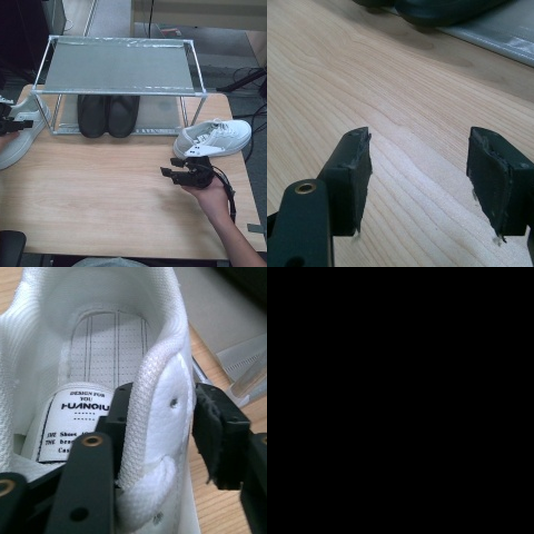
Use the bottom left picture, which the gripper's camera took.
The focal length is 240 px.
Seen from the camera, the spot at column 237, row 307 lies at a depth of 0.21 meters.
Between the spot at column 189, row 311 and the spot at column 241, row 446, the greater distance from the camera belongs to the spot at column 189, row 311.
The camera's distance to the spot at column 249, row 380 comes out to 0.12 meters.
Seen from the camera, the spot at column 240, row 317 lies at a depth of 0.21 meters.
